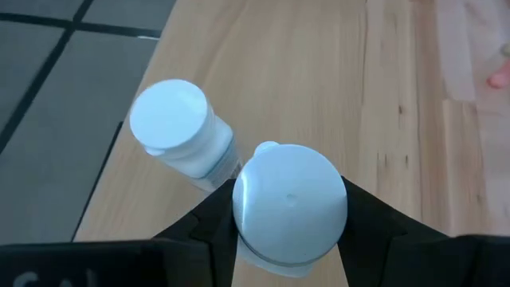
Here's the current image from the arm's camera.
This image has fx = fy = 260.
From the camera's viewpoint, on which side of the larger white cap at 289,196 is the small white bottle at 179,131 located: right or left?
left

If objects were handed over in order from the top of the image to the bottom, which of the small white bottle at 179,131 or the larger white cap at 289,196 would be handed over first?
the small white bottle

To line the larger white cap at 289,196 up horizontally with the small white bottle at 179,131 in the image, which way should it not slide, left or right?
right

